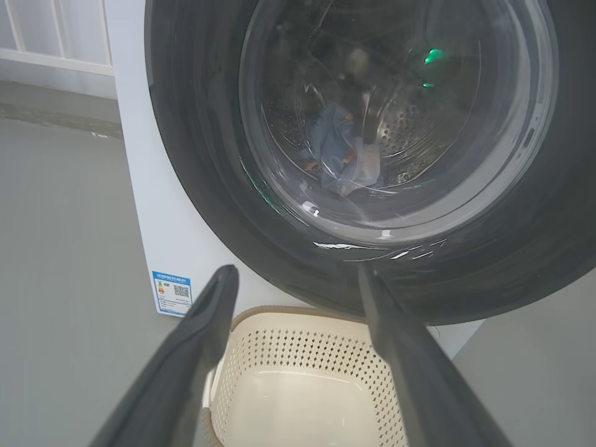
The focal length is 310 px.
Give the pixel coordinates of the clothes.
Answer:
(338, 155)

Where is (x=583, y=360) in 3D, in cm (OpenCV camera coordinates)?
(62.8, 30.3, 62.4)

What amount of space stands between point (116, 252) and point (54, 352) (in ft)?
0.793

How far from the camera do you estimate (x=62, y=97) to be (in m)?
1.011

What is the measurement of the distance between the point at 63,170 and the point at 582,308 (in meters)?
1.495

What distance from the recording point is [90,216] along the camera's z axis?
0.763m

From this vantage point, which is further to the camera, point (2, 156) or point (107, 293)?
point (2, 156)

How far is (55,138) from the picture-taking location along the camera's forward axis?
3.273 feet

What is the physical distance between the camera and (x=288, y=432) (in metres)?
0.460

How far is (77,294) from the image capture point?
59.1 centimetres

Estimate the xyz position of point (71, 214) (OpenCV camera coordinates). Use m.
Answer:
(-0.569, -0.022, 0.758)

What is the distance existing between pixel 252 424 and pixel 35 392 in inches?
12.94

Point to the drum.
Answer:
(401, 123)

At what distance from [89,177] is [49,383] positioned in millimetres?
601

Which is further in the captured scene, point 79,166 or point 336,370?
point 79,166

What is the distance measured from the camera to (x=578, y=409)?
1.743 feet

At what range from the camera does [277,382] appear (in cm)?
52.0

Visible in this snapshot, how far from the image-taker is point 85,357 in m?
0.500

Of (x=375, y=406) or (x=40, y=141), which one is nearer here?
(x=375, y=406)
